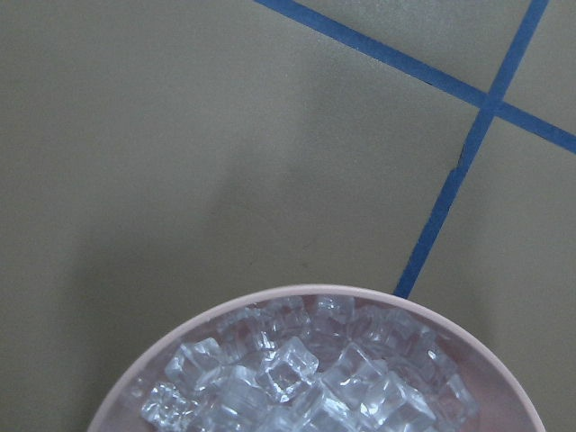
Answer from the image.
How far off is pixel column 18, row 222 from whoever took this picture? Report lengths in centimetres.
About 25.5 centimetres.
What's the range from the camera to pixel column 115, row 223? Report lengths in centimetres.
About 25.7 centimetres.
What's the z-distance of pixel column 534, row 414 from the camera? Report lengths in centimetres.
About 16.6 centimetres.
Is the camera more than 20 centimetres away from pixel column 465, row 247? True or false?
True.
